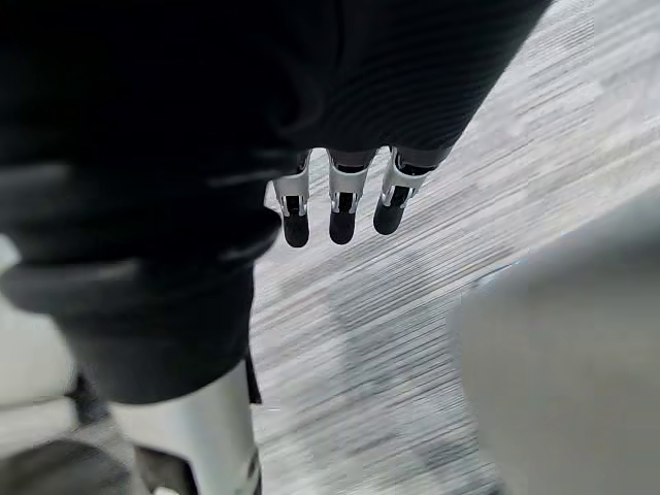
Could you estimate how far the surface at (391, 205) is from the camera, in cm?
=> 15.5
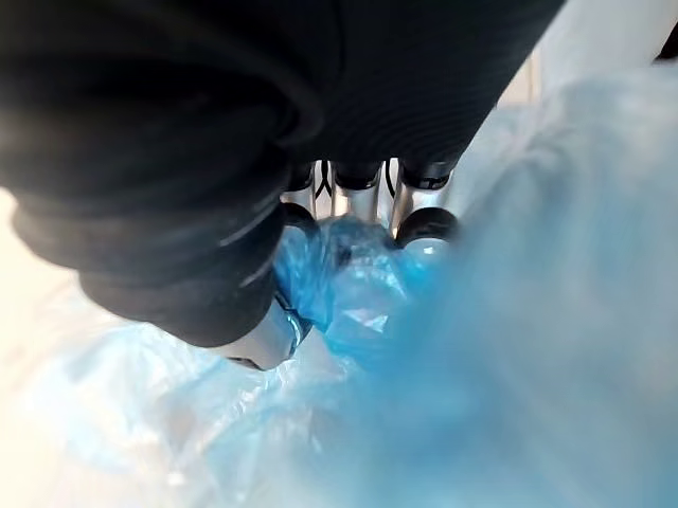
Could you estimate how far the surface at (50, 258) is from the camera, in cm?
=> 6.6
